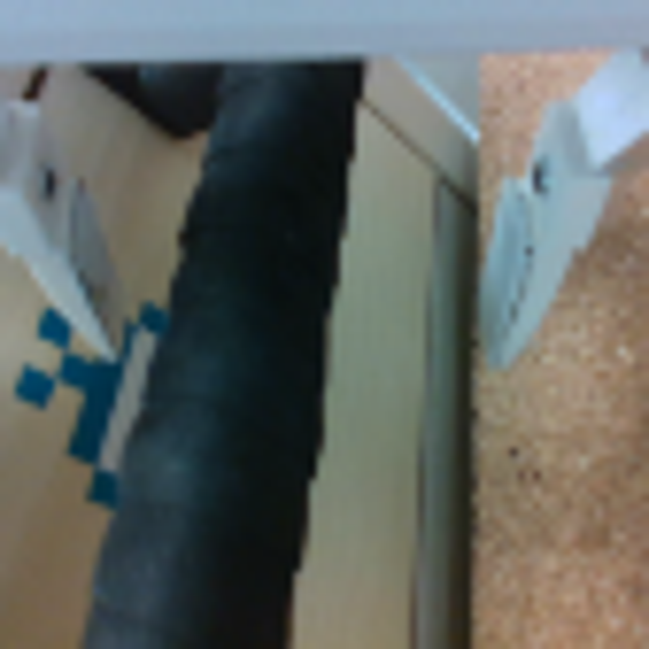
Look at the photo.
Tell me the distance from the camera to the spot at pixel column 212, row 598. -> 11.4 cm.
Tell which is farther away: the blurred dark bar at pixel column 251, row 351 or the spot at pixel column 88, row 166. -> The spot at pixel column 88, row 166.
Would you say the spot at pixel column 428, row 567 or the spot at pixel column 351, row 104 is farther from the camera? -> The spot at pixel column 428, row 567.
How long would a straight line from the blurred dark bar at pixel column 251, row 351 to the spot at pixel column 336, row 81 be? -> 7.1 cm.
Estimate the camera's range to the spot at pixel column 351, row 73. -> 17.8 cm.
